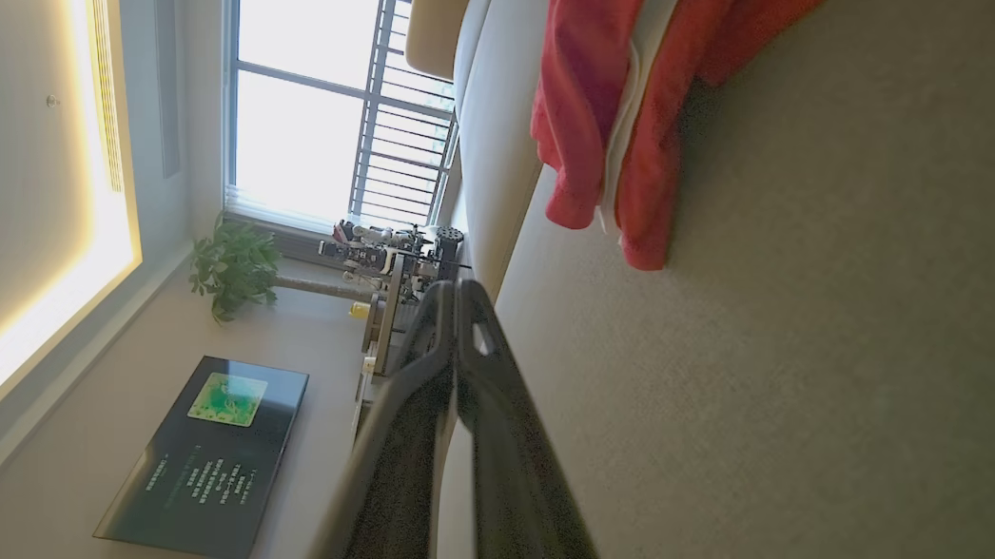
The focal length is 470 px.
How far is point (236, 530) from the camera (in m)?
2.373
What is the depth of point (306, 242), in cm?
447.8
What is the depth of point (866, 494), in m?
0.126
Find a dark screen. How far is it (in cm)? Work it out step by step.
Pixel: (206, 455)
Opposite edges: (152, 438), (274, 479)
Span in pixels = √((274 - 152)² + (479 - 438)²) = 129 px
Actual span ≈ 75.9 cm
Distance = focal length · actual span / span in pixels = 470 · 75.9 / 129 = 276.5 cm
